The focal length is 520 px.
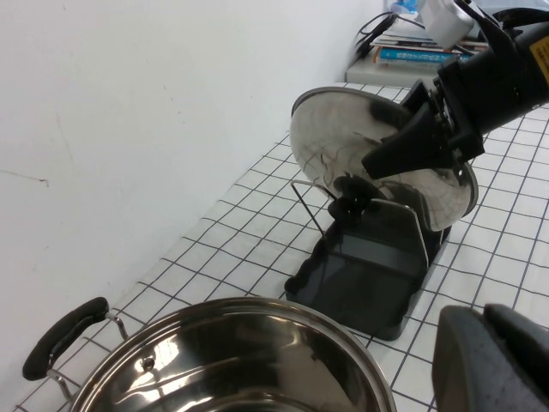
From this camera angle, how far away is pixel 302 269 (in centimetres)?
63.4

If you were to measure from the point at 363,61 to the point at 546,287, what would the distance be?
2.119ft

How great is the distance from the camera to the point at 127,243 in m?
0.611

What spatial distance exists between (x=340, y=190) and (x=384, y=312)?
150 mm

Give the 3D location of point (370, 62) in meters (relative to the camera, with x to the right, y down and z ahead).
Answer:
(0.204, -0.312, 1.075)

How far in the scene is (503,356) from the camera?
87 millimetres

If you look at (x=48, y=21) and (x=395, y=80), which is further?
(x=395, y=80)

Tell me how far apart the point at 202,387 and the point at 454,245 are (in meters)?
0.368

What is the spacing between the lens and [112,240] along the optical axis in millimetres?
590

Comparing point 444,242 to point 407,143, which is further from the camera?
point 444,242

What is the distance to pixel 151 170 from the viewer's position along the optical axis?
613 millimetres

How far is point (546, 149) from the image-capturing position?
0.817 metres

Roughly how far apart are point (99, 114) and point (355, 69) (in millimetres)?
663

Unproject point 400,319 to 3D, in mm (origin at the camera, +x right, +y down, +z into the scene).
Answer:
(138, 115, 559)

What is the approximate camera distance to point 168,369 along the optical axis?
1.440 feet

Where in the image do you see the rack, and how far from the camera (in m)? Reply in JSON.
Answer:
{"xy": [369, 257], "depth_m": 0.646}

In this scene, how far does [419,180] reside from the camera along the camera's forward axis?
1.513ft

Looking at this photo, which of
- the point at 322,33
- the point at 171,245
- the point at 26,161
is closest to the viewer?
the point at 26,161

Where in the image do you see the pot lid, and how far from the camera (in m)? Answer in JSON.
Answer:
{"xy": [330, 130], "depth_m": 0.474}

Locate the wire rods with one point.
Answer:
(311, 214)
